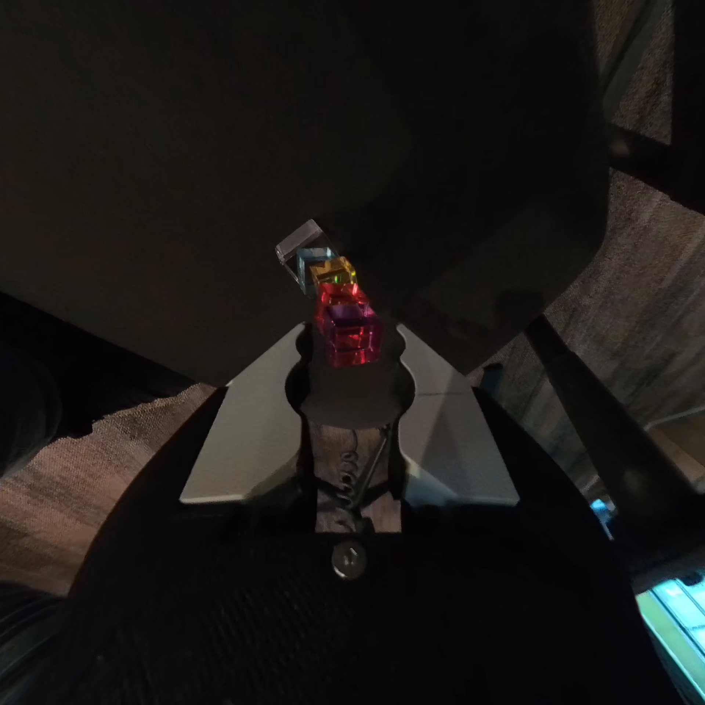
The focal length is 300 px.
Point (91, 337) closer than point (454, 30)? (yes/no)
no
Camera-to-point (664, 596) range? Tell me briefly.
Point (664, 596) sits about 430.9 cm away.
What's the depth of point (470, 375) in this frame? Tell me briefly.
Maybe 119.5 cm.
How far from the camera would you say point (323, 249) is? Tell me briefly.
Around 21.3 cm.
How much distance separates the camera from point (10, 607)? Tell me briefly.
The depth is 21.0 cm.
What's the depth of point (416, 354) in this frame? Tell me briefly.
About 10.9 cm from the camera.
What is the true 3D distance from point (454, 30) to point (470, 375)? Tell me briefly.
Around 112.5 cm, point to point.
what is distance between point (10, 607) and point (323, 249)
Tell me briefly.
About 33.9 cm, straight-line.
